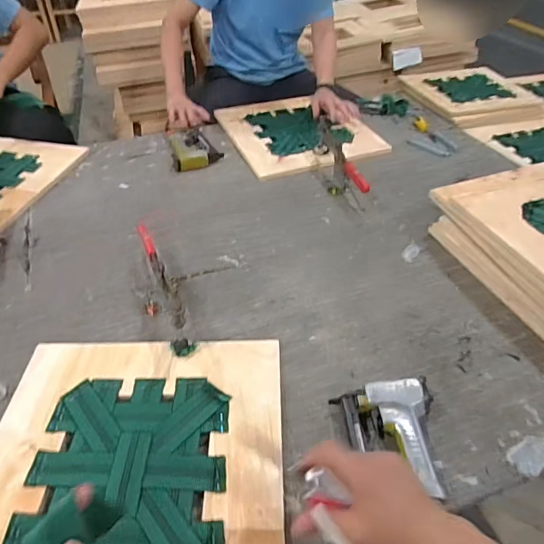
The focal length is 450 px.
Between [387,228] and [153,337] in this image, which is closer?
[153,337]

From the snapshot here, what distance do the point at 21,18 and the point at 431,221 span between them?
1435mm

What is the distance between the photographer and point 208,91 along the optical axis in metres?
1.597

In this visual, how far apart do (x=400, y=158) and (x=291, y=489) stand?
3.027ft

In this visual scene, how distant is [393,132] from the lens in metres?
1.329

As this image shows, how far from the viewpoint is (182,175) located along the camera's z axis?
117.1cm

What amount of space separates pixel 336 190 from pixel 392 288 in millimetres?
358

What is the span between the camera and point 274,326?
0.798 m

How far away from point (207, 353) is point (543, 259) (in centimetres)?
56.6

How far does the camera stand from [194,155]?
3.939 feet

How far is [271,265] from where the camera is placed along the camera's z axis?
3.009ft

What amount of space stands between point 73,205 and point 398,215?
2.553ft

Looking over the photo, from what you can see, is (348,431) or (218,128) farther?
(218,128)

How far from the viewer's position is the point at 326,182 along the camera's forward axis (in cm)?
116.3

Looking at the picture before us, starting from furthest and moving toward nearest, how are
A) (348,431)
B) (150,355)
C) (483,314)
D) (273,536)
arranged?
1. (483,314)
2. (150,355)
3. (348,431)
4. (273,536)

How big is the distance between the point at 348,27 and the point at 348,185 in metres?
1.779

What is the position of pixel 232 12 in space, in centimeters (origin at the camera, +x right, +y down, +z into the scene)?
(-13.2, -86.3, 146.4)

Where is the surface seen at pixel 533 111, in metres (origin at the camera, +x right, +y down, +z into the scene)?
(1.006, -0.620, 1.761)

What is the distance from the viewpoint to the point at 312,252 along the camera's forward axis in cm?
94.5

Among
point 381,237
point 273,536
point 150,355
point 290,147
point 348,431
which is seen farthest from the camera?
point 290,147

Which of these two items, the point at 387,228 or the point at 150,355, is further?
the point at 387,228

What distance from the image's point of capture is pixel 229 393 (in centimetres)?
68.2

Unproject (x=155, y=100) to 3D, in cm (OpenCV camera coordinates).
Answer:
(-55.2, -80.9, 207.0)
